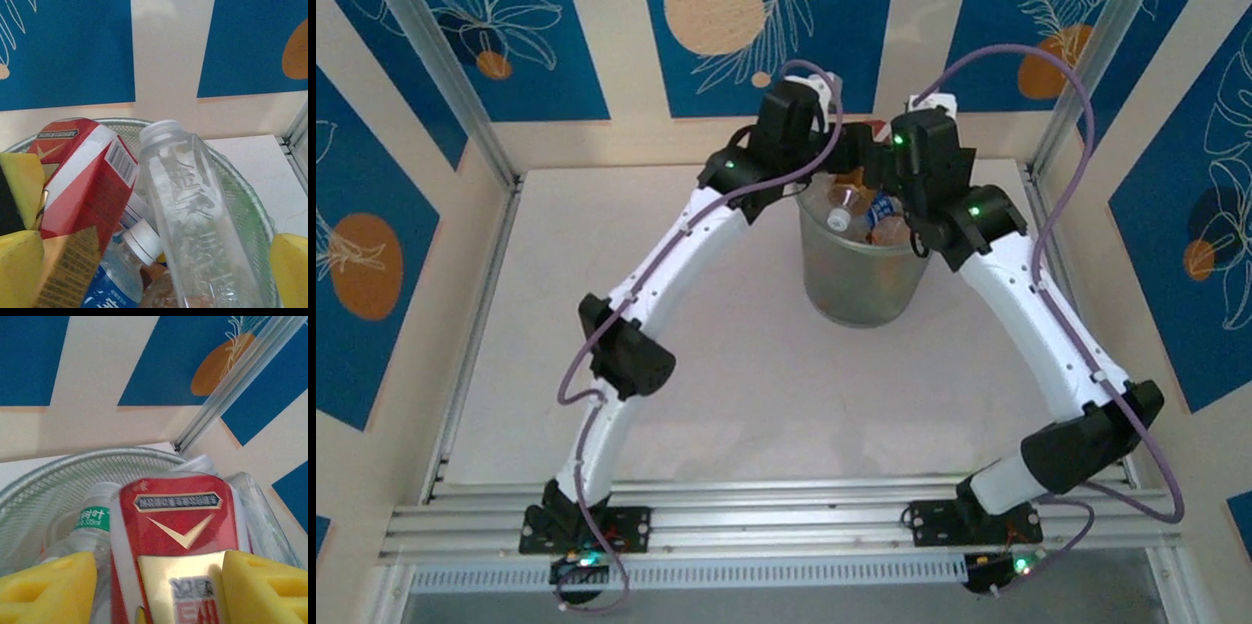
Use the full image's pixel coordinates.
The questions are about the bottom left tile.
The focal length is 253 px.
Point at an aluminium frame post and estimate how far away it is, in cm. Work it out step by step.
Location: (238, 386)
Opposite edges: (230, 371), (247, 386)
Size in the image = √((247 - 230)² + (386 - 371)²) = 23 px
Real size ≈ 5.3 cm
Distance from the camera = focal length · real size / size in the image = 253 · 5.3 / 23 = 58.3 cm
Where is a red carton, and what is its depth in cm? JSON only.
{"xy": [174, 515], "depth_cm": 10.4}
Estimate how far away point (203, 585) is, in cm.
9.0
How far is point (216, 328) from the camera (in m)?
0.428
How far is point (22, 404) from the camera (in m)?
0.369
